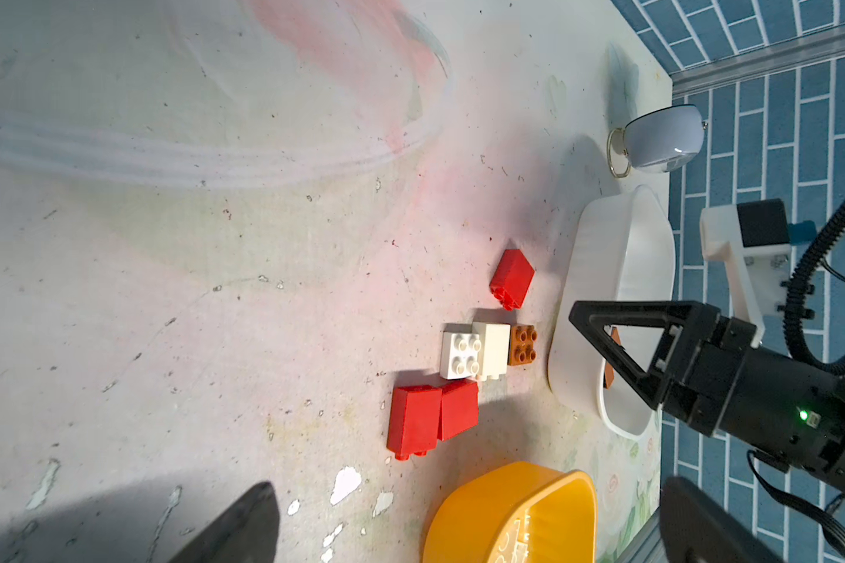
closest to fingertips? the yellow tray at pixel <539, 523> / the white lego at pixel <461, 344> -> The white lego
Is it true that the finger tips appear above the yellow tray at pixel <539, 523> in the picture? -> Yes
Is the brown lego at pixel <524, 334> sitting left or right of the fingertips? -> Right
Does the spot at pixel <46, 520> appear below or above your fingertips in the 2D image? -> Below
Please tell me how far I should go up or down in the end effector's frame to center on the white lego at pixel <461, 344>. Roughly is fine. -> Down 0.10 meters
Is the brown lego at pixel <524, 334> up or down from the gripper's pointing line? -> Down
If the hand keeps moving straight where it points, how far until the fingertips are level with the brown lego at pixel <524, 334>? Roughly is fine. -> About 0.22 meters
